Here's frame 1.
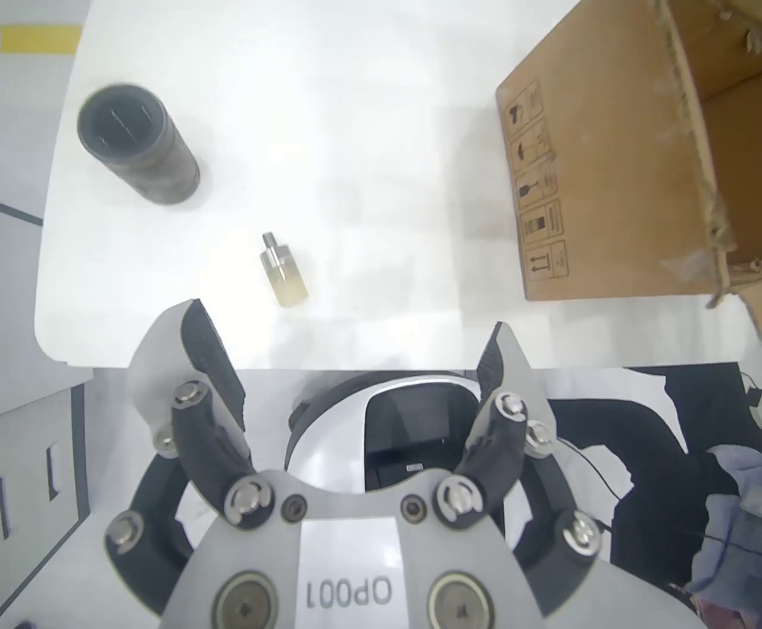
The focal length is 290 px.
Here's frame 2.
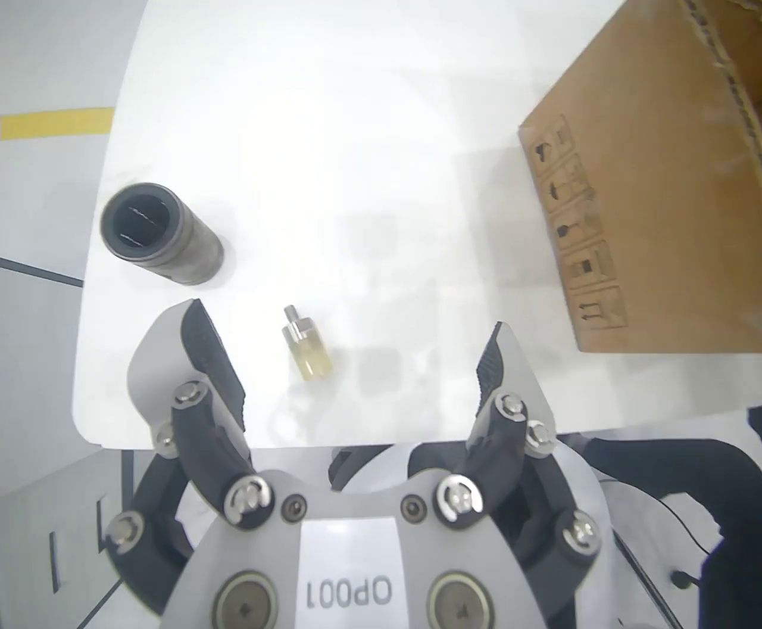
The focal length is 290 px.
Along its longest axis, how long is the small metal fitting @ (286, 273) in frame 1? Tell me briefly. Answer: Roughly 6.2 cm at its longest.
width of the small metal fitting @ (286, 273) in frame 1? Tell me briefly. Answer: 2.4 cm, roughly.
